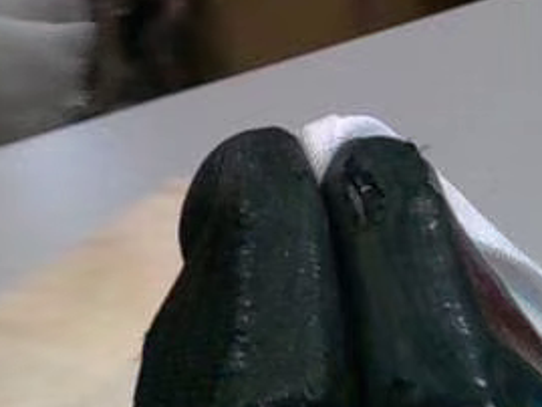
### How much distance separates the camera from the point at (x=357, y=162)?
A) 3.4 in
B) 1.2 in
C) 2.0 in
A

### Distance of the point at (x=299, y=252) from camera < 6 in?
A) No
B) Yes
B

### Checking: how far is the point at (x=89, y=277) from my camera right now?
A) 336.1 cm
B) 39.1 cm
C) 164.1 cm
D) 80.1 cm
B

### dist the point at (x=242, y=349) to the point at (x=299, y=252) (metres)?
0.012 m

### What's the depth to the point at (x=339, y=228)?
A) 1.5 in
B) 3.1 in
B

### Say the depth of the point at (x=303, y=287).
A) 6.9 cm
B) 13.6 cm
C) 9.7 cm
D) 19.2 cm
A

